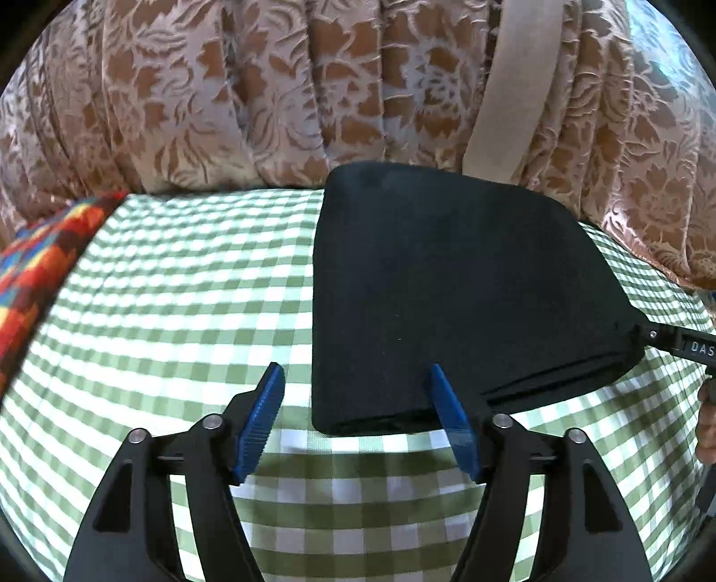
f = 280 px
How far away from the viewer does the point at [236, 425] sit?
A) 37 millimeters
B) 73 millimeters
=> B)
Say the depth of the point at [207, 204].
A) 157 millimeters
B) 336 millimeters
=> B)
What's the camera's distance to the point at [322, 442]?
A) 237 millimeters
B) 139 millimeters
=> B)
